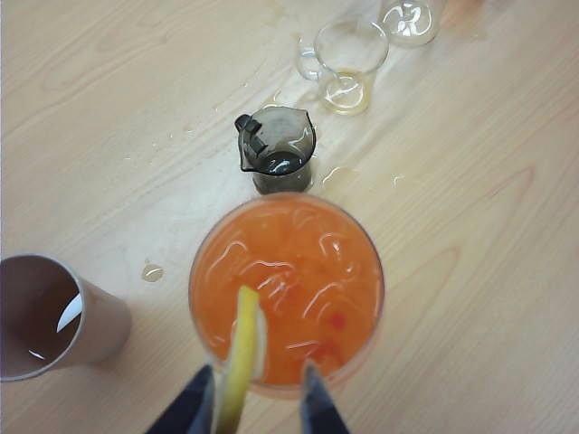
- In camera depth, does carrying the lemon slice at <244, 366> to the beige paper cup at <39, 285> take it farther from the lens or closer to the lens?
- Farther.
- Name the horizontal side of the beige paper cup at <39, 285>, as seen in the picture, where the gripper is.
- Right.
- With the lemon slice at <244, 366> as the goal, is the required motion of the beige paper cup at <39, 285> to the left or to the right in the image?
- Right.
